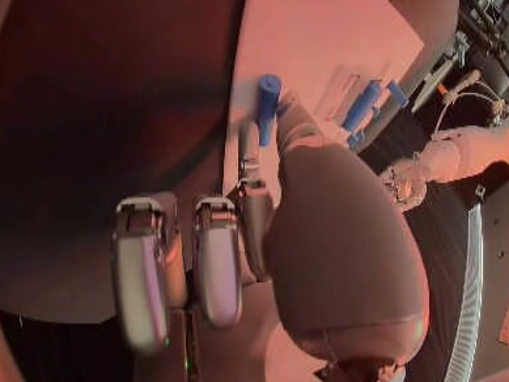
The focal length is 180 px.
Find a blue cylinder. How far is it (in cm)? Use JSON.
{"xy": [372, 92], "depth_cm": 17.3}
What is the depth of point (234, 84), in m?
0.10
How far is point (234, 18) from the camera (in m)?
0.07
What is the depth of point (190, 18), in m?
0.06
